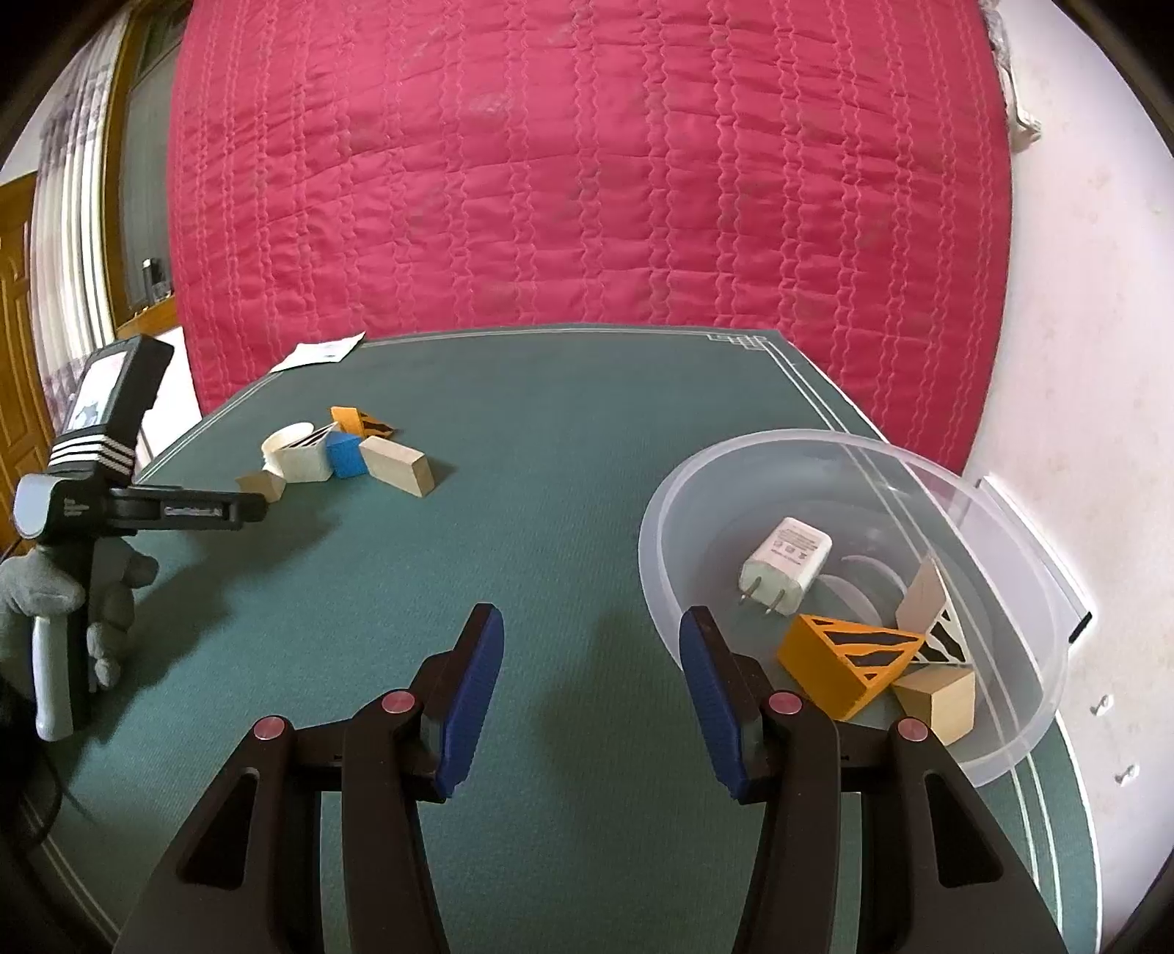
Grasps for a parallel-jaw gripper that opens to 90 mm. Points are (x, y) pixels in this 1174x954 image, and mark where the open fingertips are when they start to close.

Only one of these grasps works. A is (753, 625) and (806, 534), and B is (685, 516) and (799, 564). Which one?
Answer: A

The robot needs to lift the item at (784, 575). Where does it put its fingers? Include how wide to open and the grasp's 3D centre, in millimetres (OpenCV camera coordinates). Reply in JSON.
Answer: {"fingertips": [[740, 553], [830, 600]], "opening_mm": 52, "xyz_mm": [95, 37, 205]}

